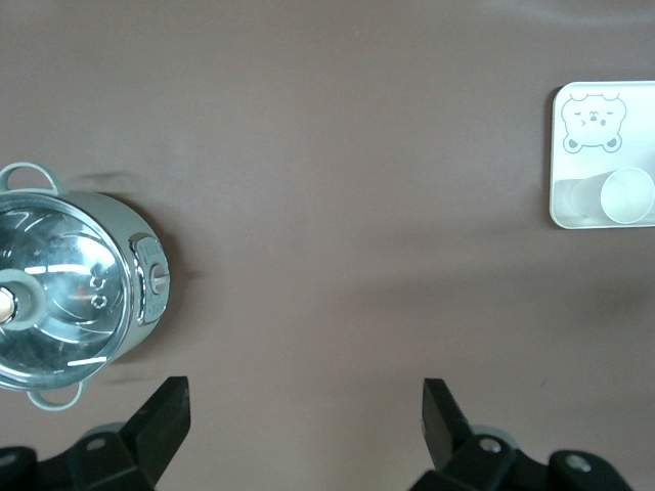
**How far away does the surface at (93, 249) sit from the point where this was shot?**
It's about 55.1 centimeters away.

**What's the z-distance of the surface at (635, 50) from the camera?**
About 60.2 centimeters.

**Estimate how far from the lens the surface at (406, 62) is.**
About 58.9 centimeters.

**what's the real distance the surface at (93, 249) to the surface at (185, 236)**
About 12.4 centimeters, straight-line.

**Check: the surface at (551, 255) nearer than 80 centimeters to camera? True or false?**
true

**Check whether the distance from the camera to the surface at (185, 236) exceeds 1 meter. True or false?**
false

